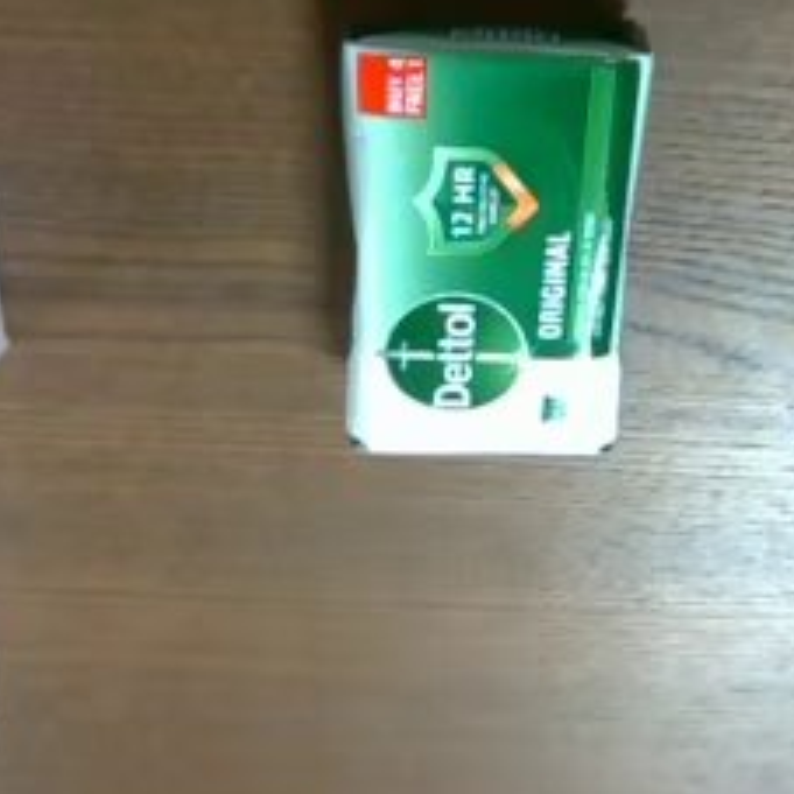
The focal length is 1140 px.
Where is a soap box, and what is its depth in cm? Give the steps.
Position in the image: (494, 113)
Opposite edges: (358, 241), (624, 241)
Span in pixels = 624 - 358 = 266 px
Physical span ≈ 5.1 cm
Depth = focal length * physical span / span in pixels = 1140 * 5.1 / 266 = 21.9 cm
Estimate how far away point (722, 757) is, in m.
0.32
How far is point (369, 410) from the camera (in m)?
0.23
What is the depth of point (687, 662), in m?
0.30
